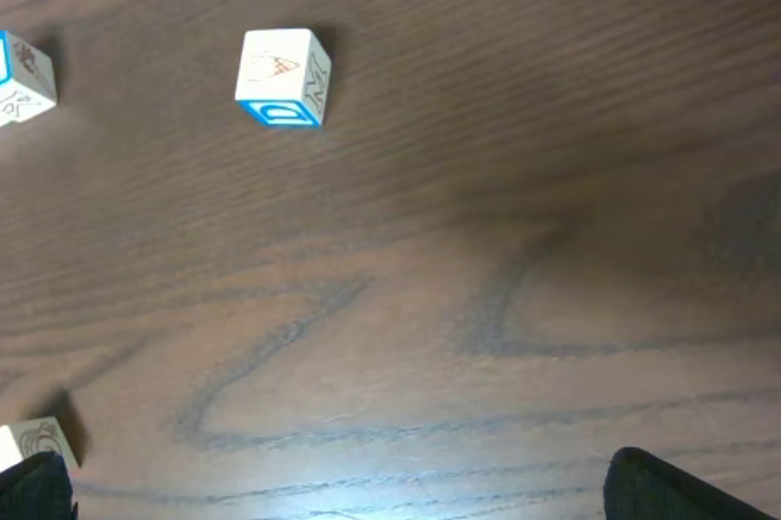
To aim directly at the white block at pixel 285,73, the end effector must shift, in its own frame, up.
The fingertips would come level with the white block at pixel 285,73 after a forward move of 167 mm.
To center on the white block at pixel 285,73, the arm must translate left.
